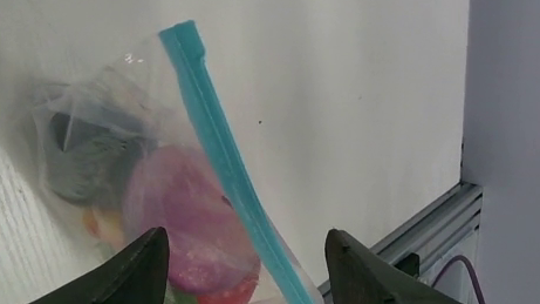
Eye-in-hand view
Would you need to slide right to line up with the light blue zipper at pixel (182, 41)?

no

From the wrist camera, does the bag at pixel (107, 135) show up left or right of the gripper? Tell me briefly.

Hmm, left.

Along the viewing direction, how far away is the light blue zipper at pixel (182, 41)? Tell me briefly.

Roughly 6.1 inches.

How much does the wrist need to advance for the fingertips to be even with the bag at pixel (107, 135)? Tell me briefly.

Around 5.1 inches to go.

